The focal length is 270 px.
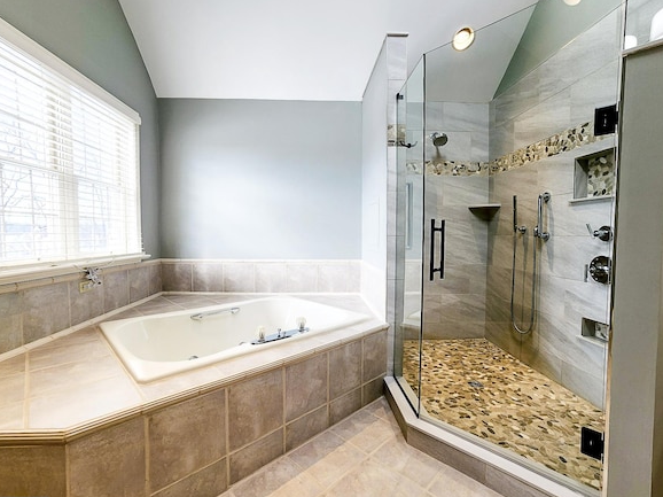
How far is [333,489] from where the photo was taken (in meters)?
1.21

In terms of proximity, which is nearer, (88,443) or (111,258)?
(88,443)

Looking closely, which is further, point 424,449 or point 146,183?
point 146,183

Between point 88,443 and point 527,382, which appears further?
point 527,382

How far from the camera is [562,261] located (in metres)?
1.96

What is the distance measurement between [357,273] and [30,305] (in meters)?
2.30

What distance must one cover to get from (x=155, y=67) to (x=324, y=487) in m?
3.27

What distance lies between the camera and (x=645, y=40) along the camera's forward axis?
1360mm

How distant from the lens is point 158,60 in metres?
2.35

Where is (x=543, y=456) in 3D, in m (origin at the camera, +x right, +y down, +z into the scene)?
(0.96, 0.95, 1.26)

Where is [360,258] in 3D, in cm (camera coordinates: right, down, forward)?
(29, 11, 281)

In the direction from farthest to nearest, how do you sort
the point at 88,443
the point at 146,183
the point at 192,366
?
the point at 146,183
the point at 192,366
the point at 88,443

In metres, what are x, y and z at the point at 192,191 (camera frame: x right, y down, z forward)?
(-1.36, -0.56, 2.66)

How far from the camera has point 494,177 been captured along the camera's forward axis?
2644mm

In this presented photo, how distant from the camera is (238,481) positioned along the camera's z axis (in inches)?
48.2

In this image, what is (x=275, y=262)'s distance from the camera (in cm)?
274

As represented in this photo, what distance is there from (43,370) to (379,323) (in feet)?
5.90

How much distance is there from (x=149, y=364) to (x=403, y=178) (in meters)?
1.88

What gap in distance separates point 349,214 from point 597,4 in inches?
84.4

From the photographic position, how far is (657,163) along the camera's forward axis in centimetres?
92

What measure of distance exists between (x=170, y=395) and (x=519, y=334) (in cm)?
256

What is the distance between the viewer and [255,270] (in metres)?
2.73

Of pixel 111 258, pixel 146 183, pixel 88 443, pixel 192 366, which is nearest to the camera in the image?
pixel 88 443
